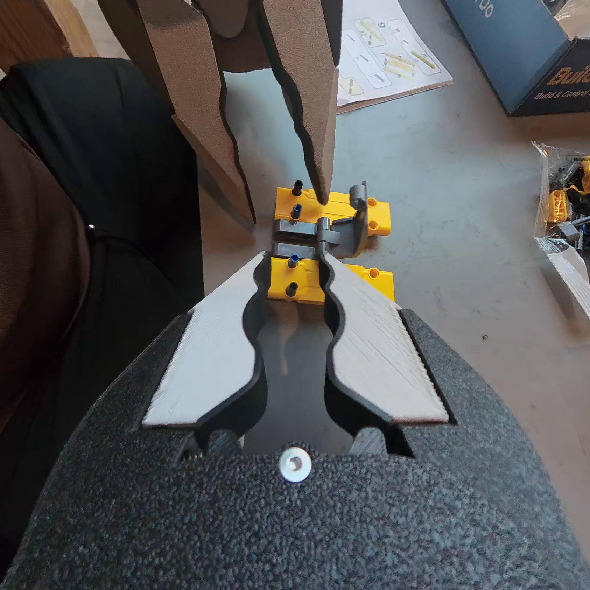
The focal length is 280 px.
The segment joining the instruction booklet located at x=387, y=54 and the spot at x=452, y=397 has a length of 30 centimeters.
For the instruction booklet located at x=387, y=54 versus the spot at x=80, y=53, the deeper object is the spot at x=80, y=53.
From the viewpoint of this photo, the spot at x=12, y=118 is 28 centimeters away.
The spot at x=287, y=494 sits 5 centimeters from the camera.
